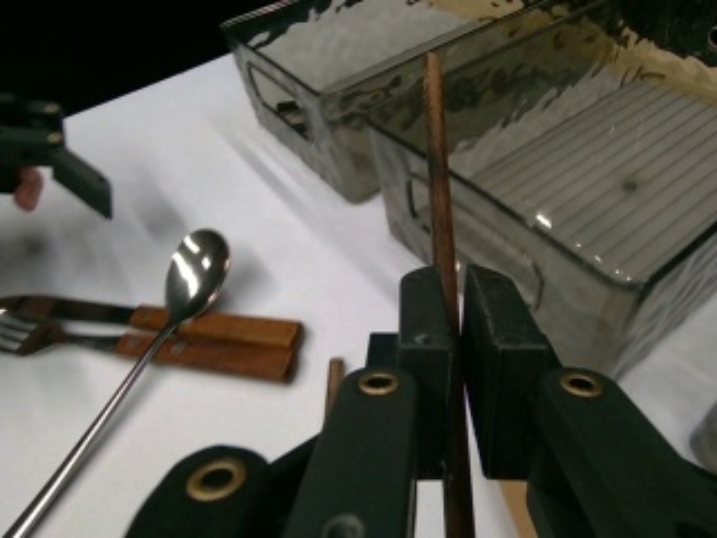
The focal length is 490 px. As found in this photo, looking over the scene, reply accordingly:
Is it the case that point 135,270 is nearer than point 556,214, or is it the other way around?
point 556,214

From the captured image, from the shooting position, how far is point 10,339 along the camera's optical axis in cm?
28.3

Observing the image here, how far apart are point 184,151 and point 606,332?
0.343m

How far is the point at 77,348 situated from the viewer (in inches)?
10.84

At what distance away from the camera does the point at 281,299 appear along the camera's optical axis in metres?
0.271

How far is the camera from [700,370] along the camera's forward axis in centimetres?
19.5

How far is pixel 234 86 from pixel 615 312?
409 mm

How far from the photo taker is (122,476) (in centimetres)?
22.0

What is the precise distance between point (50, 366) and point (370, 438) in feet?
0.888

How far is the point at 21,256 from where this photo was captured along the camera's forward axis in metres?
0.343

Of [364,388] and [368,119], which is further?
[368,119]

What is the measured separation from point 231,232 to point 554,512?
0.283 meters

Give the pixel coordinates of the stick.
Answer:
[438,191]

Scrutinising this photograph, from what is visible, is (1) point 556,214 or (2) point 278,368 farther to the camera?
(1) point 556,214

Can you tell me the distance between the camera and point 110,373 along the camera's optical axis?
10.23 inches

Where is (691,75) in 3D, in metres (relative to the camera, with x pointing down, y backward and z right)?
(-0.139, -0.325, 0.237)

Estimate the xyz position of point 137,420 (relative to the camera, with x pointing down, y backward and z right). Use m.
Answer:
(0.071, -0.237, -0.103)

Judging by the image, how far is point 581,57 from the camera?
0.999 feet
